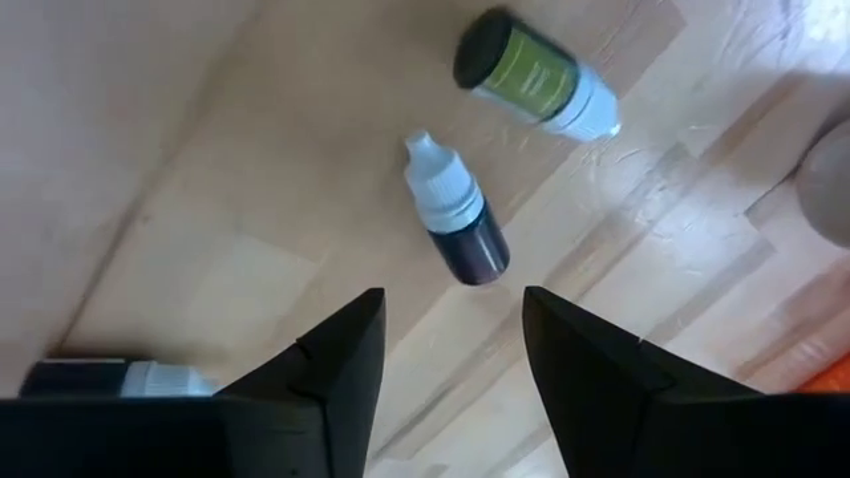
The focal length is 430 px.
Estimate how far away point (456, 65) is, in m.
0.101
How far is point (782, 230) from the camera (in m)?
0.182
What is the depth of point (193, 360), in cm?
13.8
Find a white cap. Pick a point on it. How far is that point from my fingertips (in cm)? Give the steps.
Where the fingertips would meet: at (462, 311), depth ≈ 10.9 cm
White cap: at (441, 181), depth ≈ 10.7 cm
Ahead = object depth - fingertip depth = 10.7 - 10.9 = -0.2 cm
Right of the fingertips ≈ -0.5 cm
Down from the fingertips ≈ -3.2 cm
Distance = √(ahead² + right² + down²) = √((-0.2)² + (-0.5)² + (-3.2)²) = 3.2 cm
